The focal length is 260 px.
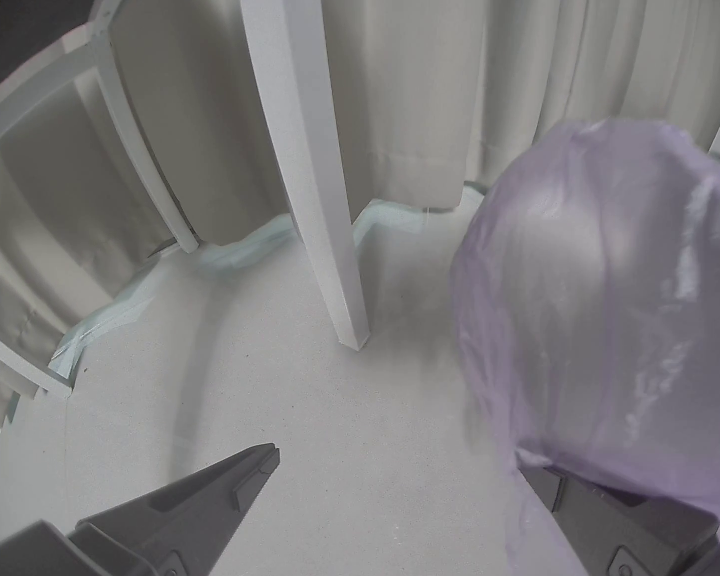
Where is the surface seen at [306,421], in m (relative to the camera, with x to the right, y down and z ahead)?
(-0.054, 0.127, 0.228)

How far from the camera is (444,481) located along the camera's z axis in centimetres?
17.7

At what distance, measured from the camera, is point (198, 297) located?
0.360 m

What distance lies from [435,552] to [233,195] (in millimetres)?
475

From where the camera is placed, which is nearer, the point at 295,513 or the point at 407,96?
the point at 295,513

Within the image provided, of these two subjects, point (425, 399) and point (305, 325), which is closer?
point (425, 399)

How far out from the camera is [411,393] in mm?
235

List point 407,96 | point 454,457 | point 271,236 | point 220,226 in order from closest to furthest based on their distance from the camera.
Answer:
point 454,457 → point 407,96 → point 220,226 → point 271,236

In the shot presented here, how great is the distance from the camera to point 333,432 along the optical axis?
21.8 cm

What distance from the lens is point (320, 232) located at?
0.519 feet

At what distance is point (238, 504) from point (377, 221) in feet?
1.368

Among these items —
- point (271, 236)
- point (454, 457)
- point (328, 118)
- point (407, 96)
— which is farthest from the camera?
point (271, 236)

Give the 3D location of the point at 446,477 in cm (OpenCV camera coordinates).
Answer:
(7.3, 16.4, 17.9)

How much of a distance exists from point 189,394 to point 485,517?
1.088ft

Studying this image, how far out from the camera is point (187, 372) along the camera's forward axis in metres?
0.277

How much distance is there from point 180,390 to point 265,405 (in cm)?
12.1

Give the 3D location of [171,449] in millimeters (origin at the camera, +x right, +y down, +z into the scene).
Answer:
(-213, 167, 215)

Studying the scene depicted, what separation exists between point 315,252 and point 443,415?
7.26 inches

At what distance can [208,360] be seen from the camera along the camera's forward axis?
0.285 m

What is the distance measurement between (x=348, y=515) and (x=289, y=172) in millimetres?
255

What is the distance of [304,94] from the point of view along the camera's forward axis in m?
0.104

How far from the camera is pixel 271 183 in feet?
1.256
